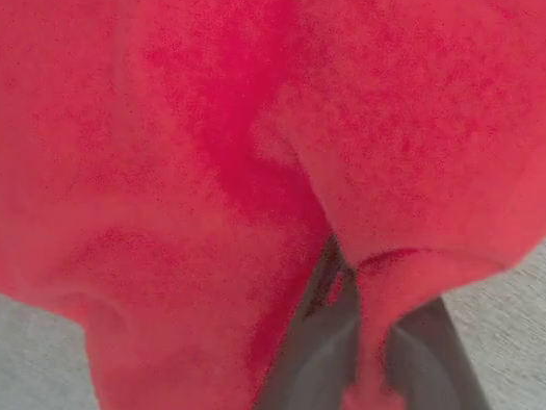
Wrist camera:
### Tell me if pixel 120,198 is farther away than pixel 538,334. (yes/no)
no

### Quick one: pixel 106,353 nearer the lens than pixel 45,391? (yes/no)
yes

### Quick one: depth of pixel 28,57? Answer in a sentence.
From the look of it, pixel 28,57 is 15.3cm from the camera.

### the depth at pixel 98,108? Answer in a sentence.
Pixel 98,108 lies at roughly 14.6cm from the camera.

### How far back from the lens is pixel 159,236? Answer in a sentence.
Seen from the camera, pixel 159,236 lies at a depth of 14.1cm.

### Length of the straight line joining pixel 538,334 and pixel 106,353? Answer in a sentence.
The segment joining pixel 538,334 and pixel 106,353 has a length of 14.1cm.

